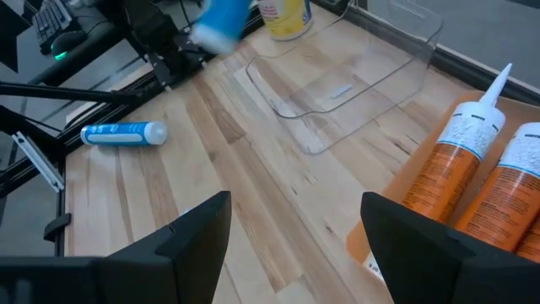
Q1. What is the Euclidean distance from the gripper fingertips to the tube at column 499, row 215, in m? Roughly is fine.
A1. 0.18

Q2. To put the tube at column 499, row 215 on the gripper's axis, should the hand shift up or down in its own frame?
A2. down

